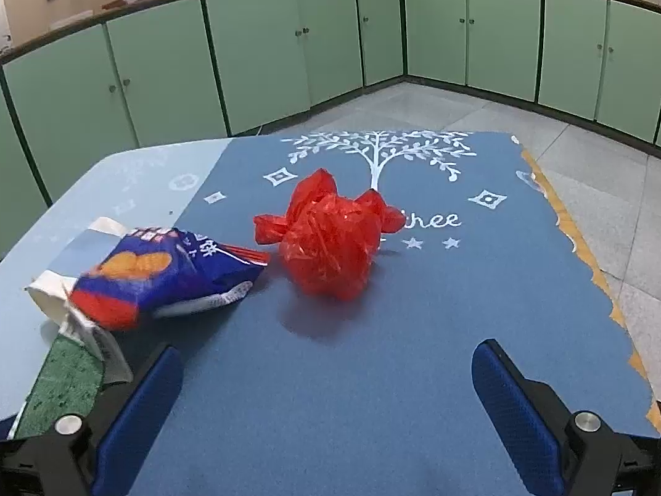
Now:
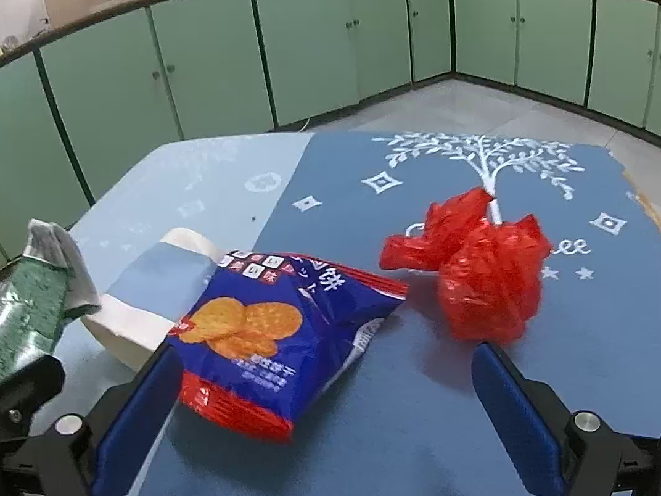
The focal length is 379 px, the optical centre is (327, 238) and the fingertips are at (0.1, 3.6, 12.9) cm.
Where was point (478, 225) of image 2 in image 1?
[318, 198]
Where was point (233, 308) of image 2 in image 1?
[130, 257]
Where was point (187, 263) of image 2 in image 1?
[104, 242]
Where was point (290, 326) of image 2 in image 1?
[162, 264]
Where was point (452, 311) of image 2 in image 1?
[291, 268]
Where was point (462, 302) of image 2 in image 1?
[293, 259]
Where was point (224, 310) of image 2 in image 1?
[123, 258]
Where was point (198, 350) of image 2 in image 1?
[100, 278]
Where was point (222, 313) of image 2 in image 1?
[122, 260]
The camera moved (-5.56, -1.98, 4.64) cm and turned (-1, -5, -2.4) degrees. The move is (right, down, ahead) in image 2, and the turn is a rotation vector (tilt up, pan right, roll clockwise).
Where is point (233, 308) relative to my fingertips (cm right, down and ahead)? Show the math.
Match in image 1: (130, 257)
Lens distortion: too large to triangulate
Depth: about 15.6 cm
Right of the camera: about -4.0 cm
Down from the camera: about 3.0 cm
Offset = (right, down, depth) - fingertips = (-4.0, 3.0, 15.6) - (0.1, 3.6, 12.9) = (-4.1, -0.6, 2.7) cm
Between the fingers? no
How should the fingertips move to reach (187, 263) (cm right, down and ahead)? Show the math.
Match in image 1: (104, 242)
Lens distortion: too large to triangulate
Depth: about 18.6 cm
Right of the camera: about -7.2 cm
Down from the camera: about 1.3 cm
Offset = (right, down, depth) - fingertips = (-7.2, 1.3, 18.6) - (0.1, 3.6, 12.9) = (-7.3, -2.3, 5.7) cm
Between the fingers? no
